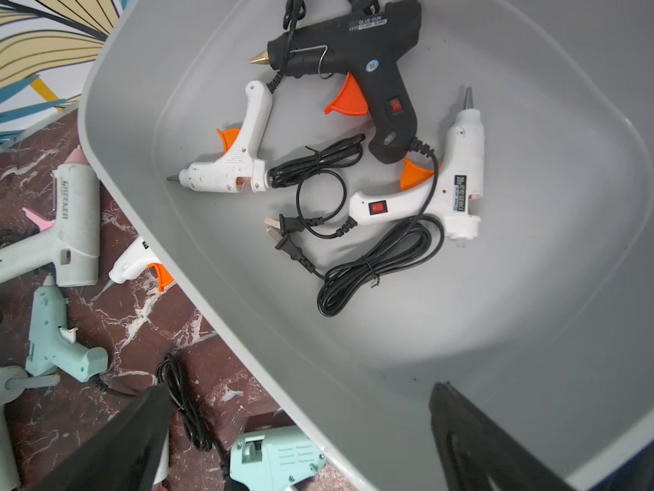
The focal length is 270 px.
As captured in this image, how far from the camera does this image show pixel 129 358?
30.3cm

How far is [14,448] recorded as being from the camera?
0.32 meters

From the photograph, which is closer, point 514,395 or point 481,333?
point 514,395

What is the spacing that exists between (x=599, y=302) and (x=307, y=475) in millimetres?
260

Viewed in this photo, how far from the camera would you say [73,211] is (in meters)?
0.29

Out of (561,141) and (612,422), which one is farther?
(561,141)

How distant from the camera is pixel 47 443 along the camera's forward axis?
0.31m

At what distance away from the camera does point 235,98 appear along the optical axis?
0.31 metres

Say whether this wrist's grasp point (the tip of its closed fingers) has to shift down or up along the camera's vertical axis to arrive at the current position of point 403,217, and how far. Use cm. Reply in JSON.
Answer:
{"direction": "up", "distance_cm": 7.3}

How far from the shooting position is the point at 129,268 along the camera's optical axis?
291 mm

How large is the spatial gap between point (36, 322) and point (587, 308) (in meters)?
0.55

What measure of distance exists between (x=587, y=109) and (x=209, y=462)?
454mm

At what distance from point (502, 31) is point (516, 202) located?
13.2 centimetres

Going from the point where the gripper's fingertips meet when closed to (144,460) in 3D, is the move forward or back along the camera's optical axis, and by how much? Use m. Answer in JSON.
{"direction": "back", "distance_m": 0.017}

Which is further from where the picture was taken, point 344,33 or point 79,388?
point 79,388

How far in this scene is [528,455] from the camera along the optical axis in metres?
0.07

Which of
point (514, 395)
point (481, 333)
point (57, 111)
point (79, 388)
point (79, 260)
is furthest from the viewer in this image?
point (57, 111)

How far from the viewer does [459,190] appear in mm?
243

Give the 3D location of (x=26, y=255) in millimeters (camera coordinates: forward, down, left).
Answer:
(288, 11, 357)

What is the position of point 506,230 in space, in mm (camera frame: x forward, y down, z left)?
(256, -12, -152)

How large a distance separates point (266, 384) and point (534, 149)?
0.28 m

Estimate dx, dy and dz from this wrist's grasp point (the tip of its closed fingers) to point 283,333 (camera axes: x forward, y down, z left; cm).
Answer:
(14.6, 2.2, 3.0)

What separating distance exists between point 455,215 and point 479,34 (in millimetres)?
152

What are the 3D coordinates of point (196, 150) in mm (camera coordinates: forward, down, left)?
(311, -105, 156)

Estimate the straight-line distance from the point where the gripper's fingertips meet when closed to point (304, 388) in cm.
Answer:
11.6

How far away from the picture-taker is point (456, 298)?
0.26 m

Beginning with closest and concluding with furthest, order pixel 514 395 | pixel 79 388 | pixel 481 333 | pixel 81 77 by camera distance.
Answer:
pixel 514 395 < pixel 481 333 < pixel 79 388 < pixel 81 77
